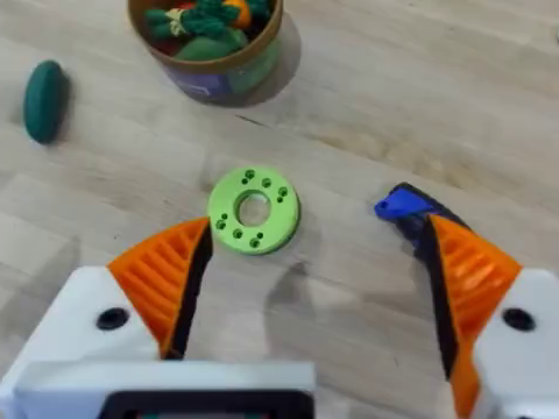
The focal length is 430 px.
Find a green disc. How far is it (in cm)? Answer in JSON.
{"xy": [260, 239], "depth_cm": 41.3}
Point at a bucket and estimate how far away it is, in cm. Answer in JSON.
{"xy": [216, 80], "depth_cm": 39.9}
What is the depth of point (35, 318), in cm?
42.2
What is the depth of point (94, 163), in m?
0.456
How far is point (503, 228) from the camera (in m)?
0.426
